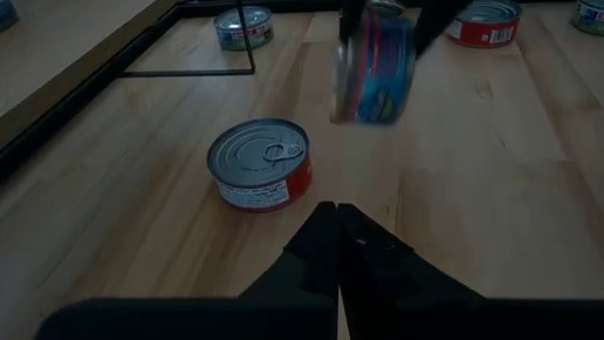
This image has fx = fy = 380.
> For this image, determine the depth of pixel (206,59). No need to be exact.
53 cm
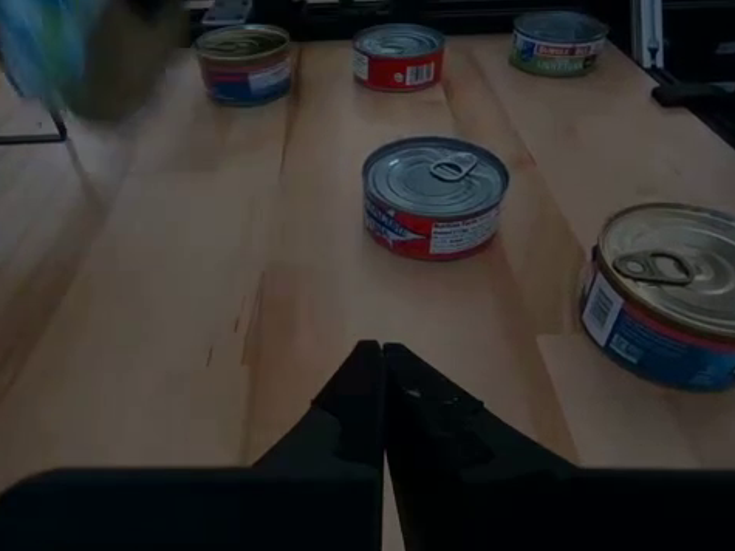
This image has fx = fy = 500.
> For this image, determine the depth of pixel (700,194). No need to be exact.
34 cm
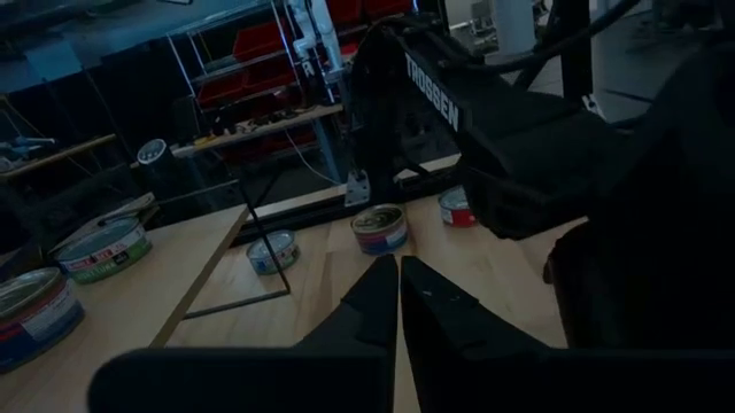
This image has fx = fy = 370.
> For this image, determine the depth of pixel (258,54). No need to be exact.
347 cm
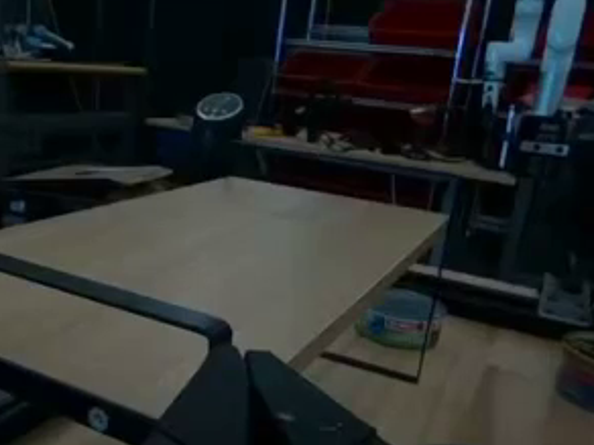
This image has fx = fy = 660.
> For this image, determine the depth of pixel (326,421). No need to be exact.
8 cm
